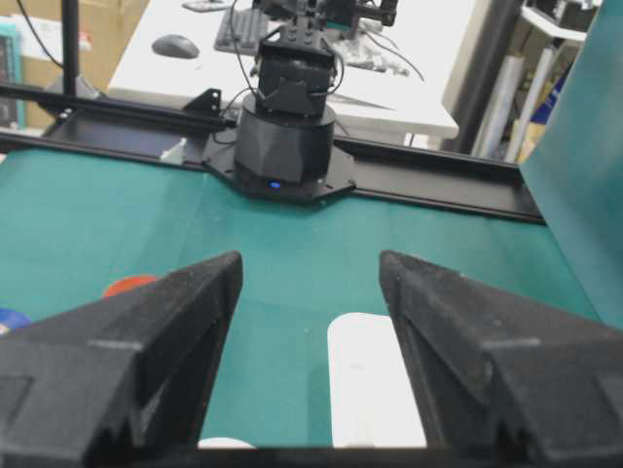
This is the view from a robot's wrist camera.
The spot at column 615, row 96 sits 0.755 m from the camera.
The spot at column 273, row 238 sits 0.727 m from the camera.
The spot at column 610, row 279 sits 0.697 m from the camera.
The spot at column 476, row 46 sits 2.968 m from the camera.
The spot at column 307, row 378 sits 0.542 m from the camera.
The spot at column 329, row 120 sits 0.823 m from the camera.
